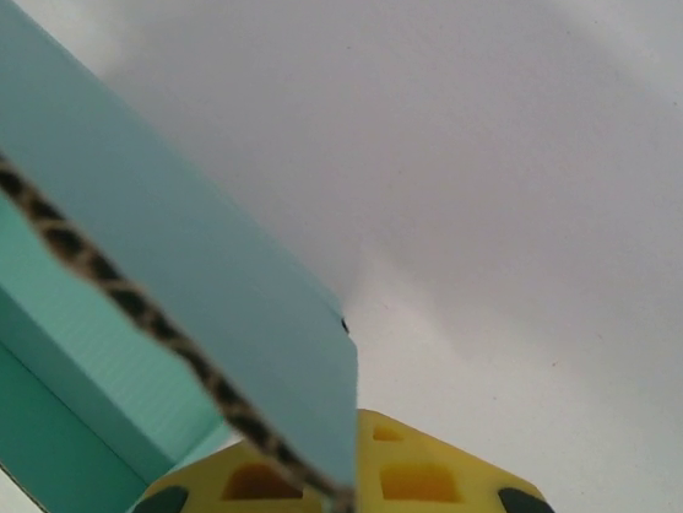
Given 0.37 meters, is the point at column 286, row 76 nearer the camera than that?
yes
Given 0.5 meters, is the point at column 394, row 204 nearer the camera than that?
yes
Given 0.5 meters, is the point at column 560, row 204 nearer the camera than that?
yes
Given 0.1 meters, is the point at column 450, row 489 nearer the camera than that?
yes
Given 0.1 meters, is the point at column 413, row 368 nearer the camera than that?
no
